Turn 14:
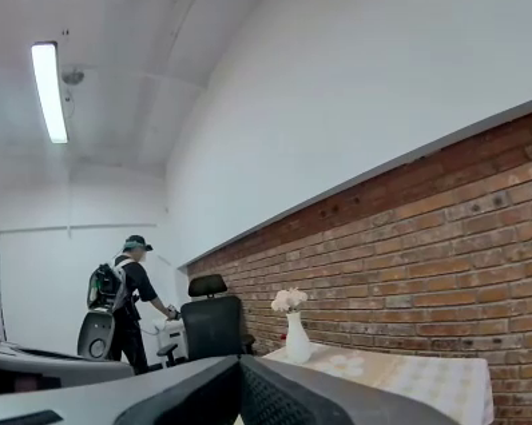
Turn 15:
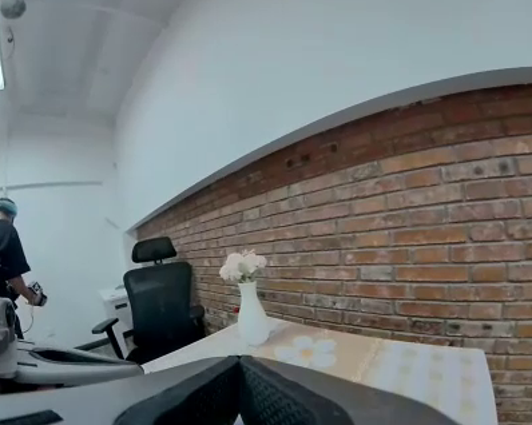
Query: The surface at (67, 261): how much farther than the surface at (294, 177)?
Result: roughly 2.8 feet
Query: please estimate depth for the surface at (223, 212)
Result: roughly 3.8 feet
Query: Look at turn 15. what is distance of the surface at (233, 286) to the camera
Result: roughly 3.7 feet
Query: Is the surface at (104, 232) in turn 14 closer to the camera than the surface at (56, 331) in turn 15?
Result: no
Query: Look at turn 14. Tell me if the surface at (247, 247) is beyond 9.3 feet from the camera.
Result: no
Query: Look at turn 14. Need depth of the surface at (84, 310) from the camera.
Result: roughly 5.9 feet
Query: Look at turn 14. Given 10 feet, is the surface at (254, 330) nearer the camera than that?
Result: yes
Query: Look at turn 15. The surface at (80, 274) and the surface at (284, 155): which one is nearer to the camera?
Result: the surface at (284, 155)
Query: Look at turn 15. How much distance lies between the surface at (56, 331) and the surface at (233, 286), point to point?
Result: roughly 8.1 feet
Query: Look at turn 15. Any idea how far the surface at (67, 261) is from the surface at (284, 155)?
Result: roughly 8.9 feet
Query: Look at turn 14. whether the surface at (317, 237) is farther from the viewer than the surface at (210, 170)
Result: no
